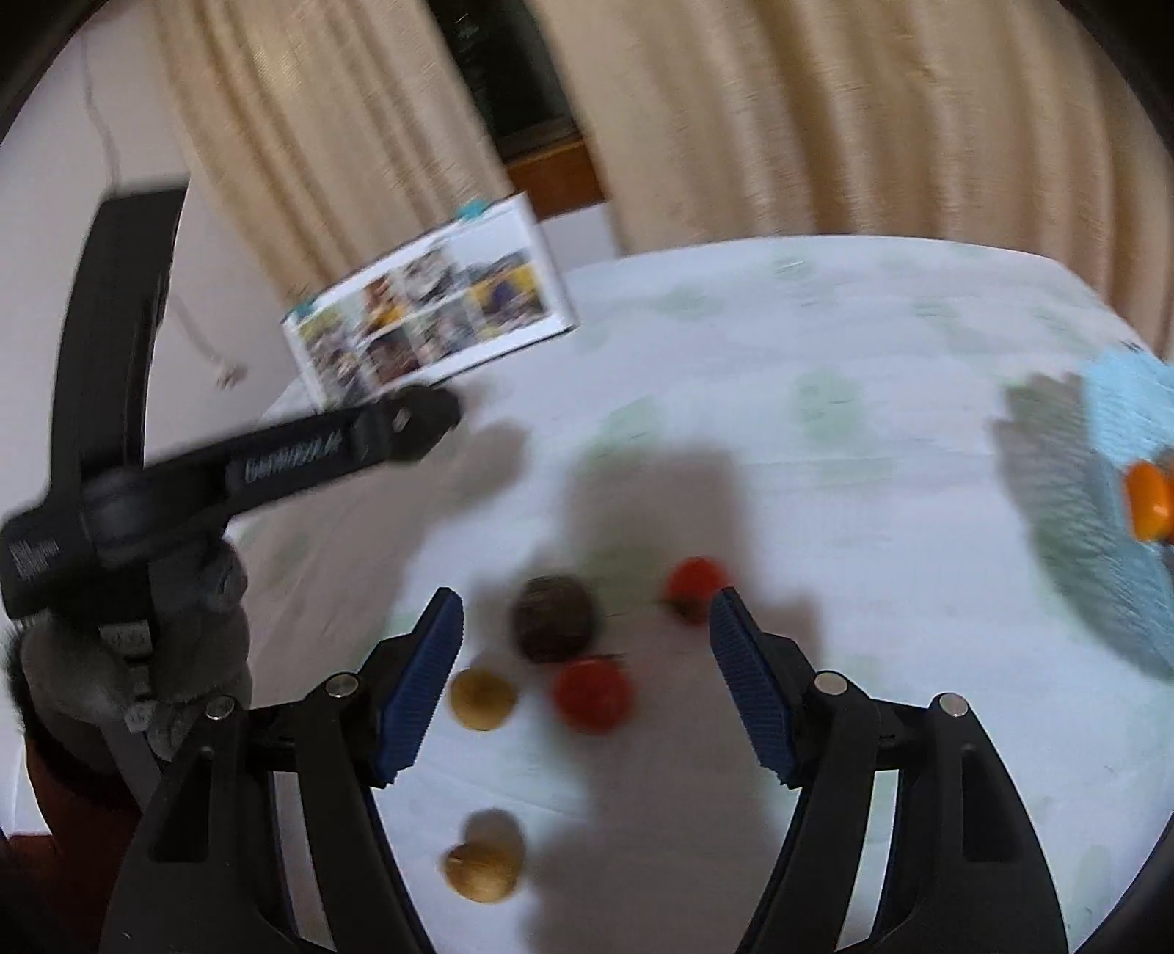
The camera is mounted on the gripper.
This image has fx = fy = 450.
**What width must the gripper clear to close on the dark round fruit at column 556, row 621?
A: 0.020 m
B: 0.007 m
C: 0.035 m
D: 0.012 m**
C

